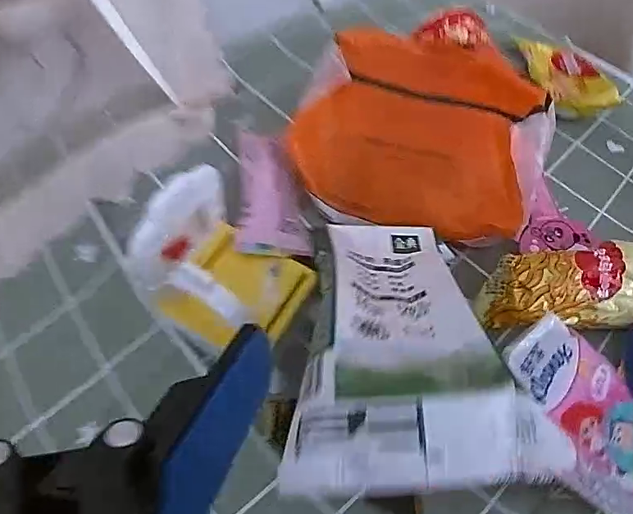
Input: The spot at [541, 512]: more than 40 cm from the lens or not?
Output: no
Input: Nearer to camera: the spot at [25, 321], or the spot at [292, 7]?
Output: the spot at [25, 321]
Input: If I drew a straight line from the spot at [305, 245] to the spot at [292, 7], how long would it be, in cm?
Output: 29.5 cm
